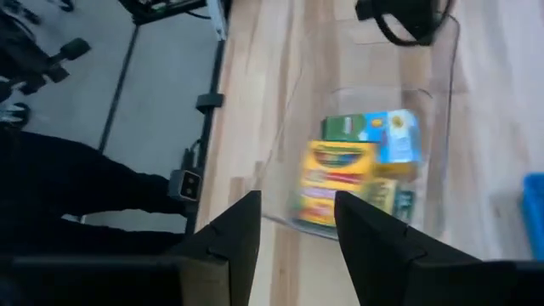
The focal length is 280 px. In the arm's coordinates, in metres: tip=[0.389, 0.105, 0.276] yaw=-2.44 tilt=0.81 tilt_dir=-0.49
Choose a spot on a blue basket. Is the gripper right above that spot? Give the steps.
Blue basket: pixel (531, 222)
Going straight down, the gripper lands at: (362, 245)
Error right in the image ≈ 0.166 m
Error up in the image ≈ 0.017 m
Image right, in the arm's axes = (cos(yaw), sin(yaw)) = (cos(-2.44), sin(-2.44)) = (-0.764, -0.645)
Image up, in the arm's axes = (-sin(yaw), cos(yaw)) = (0.645, -0.764)
Move = error right · image right + error up · image up = 0.166 · (-0.764, -0.645) + 0.017 · (0.645, -0.764) = (-0.116, -0.120) m
New position = tip + move = (0.389, 0.105) + (-0.116, -0.120) = (0.273, -0.015) m
Length of the move = √((-0.116)² + (-0.120)²) = 0.167 m
Lined up (within 0.02 m)? 0.167 ≥ 0.02, so no
